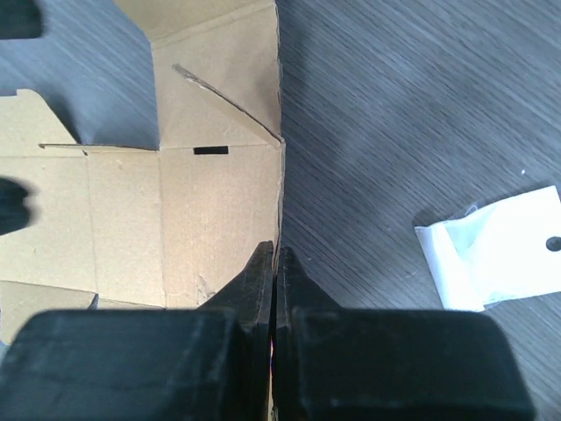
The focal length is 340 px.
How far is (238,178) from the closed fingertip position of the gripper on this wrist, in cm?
5.6

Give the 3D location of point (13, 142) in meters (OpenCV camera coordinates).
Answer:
(-0.194, -0.049, 0.246)

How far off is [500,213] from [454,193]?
2.4cm

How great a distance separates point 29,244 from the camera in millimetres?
260

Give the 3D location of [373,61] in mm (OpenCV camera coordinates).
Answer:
(49, -78, 180)

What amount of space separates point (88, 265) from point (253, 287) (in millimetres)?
205

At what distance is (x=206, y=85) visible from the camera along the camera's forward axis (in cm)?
18.3

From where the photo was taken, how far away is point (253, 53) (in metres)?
0.173

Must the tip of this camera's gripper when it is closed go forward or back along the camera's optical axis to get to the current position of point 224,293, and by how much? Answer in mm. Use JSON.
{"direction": "back", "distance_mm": 59}

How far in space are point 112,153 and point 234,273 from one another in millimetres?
118

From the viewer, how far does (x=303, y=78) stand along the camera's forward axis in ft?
0.626

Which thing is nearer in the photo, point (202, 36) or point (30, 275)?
point (202, 36)

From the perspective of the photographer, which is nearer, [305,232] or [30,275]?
[305,232]

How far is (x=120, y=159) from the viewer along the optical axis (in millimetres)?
226

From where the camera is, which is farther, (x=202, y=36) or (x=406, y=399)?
(x=202, y=36)

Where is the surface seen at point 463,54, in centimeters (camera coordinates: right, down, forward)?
(9.0, -7.7, 16.9)

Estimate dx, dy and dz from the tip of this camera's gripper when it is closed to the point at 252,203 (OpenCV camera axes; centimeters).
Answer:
(-1.3, -2.1, 3.5)

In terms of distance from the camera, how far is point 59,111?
239 millimetres

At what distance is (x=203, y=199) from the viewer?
20.0 centimetres

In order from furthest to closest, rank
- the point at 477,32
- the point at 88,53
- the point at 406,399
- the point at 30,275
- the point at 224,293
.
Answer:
1. the point at 30,275
2. the point at 88,53
3. the point at 477,32
4. the point at 224,293
5. the point at 406,399

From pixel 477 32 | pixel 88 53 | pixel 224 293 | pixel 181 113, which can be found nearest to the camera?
pixel 224 293

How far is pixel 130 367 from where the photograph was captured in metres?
0.031

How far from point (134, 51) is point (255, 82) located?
0.097m

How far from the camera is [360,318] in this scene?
0.034m

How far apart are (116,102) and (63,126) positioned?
44mm

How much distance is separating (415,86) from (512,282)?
0.371ft

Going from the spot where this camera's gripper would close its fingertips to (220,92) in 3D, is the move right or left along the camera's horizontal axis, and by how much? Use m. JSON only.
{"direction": "left", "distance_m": 0.030}
